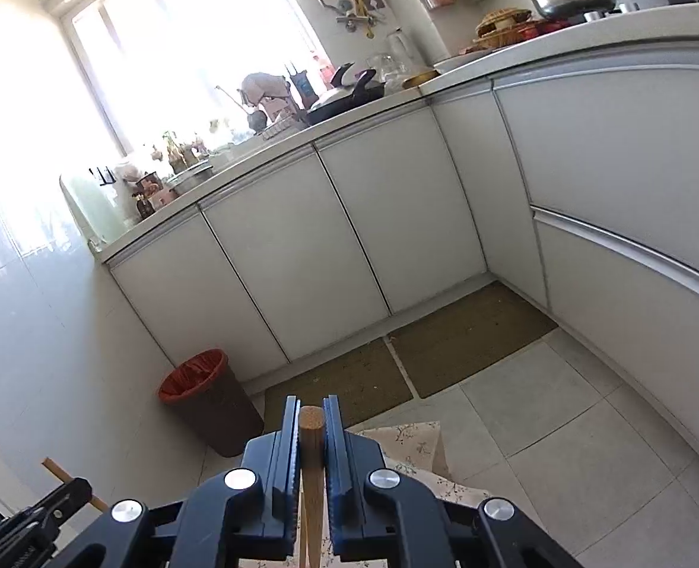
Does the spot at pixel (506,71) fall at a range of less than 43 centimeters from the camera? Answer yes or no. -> no
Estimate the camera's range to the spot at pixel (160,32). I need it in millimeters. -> 1366 millimeters
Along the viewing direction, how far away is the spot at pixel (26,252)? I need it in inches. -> 27.1 inches
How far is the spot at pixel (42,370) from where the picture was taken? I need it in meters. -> 0.610 meters
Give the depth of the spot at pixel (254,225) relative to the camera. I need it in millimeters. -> 1119 millimeters
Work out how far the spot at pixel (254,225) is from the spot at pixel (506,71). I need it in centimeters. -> 84.5 centimeters
